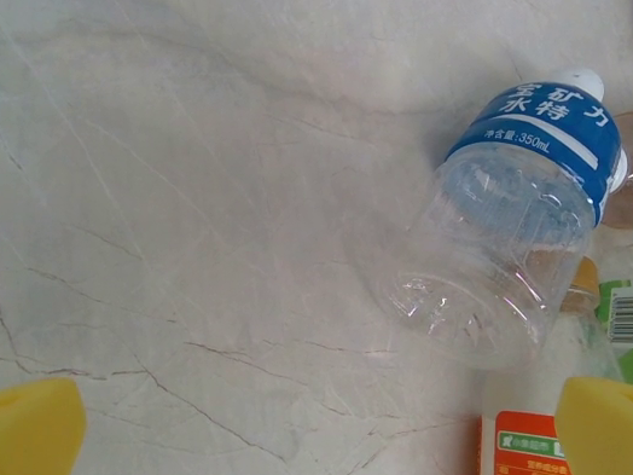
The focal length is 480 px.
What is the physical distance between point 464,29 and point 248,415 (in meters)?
0.226

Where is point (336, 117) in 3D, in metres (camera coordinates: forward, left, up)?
(0.205, -0.009, 0.052)

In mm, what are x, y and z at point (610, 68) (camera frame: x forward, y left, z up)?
(335, -212, 122)

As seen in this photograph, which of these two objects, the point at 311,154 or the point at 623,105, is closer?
the point at 311,154

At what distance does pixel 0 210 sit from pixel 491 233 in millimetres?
161

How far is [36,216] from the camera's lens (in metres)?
0.143

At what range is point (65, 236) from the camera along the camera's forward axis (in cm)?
14.6

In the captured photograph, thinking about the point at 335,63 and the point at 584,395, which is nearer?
the point at 584,395

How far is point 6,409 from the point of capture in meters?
0.076

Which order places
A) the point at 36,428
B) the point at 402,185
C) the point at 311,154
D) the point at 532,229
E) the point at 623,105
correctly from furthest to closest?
the point at 623,105 → the point at 402,185 → the point at 311,154 → the point at 532,229 → the point at 36,428

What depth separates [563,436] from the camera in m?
0.093

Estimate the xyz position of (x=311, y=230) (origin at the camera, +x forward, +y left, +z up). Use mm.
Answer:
(190, 2, 3)

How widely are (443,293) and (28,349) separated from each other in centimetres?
13.3

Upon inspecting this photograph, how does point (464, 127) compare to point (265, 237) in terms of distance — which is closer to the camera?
point (265, 237)

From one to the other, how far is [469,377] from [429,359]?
25 millimetres

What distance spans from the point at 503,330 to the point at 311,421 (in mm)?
77

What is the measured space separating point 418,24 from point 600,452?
0.216 metres

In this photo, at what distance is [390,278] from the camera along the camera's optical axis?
0.202 m

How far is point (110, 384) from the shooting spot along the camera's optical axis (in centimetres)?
14.6

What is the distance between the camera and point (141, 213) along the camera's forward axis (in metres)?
0.158

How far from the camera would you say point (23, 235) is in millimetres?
140

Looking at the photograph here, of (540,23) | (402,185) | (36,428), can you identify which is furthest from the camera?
(540,23)

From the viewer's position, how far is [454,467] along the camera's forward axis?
8.16 inches
